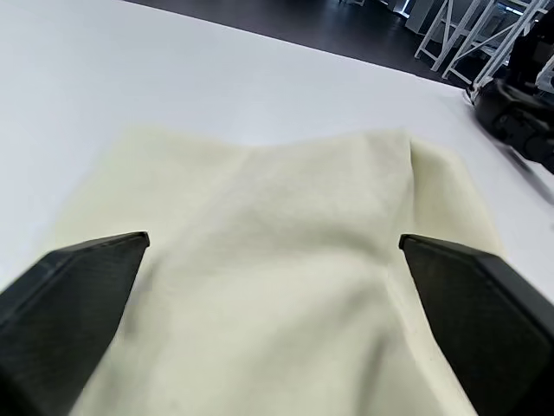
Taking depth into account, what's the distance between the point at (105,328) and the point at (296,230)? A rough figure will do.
7 centimetres

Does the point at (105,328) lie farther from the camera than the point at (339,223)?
no

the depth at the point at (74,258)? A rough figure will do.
6 centimetres

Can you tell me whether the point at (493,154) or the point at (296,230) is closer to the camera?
the point at (296,230)

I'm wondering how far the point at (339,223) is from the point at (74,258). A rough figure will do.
9 centimetres

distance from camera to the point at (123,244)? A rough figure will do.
8 centimetres

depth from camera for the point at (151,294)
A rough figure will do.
9 centimetres

